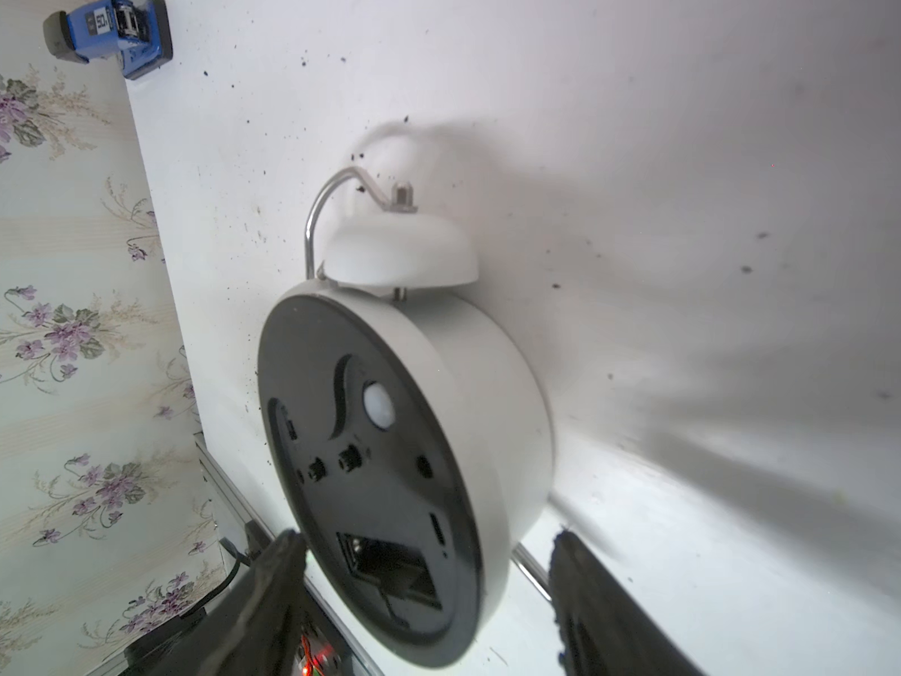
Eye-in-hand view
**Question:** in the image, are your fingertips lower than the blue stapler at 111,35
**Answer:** Yes

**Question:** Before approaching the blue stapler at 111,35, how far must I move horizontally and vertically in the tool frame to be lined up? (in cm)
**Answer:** Left 22.9 centimetres, up 14.8 centimetres

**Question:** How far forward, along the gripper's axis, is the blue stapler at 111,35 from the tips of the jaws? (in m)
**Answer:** 0.274 metres

